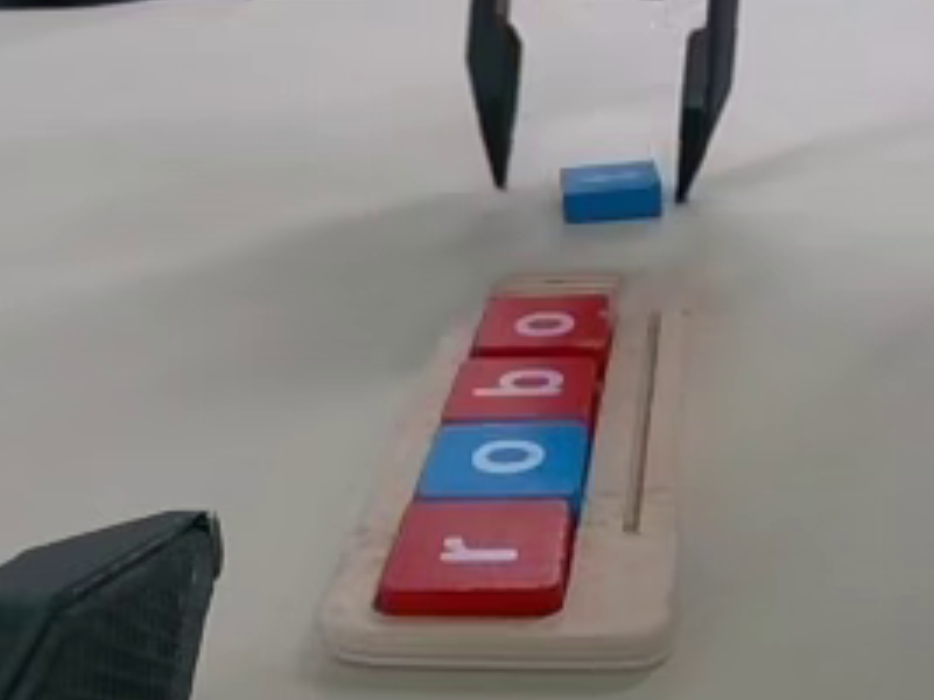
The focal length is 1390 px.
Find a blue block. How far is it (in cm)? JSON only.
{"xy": [480, 460], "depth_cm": 26.9}
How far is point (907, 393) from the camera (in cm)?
31.9
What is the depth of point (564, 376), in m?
0.30
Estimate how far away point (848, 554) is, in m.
0.26
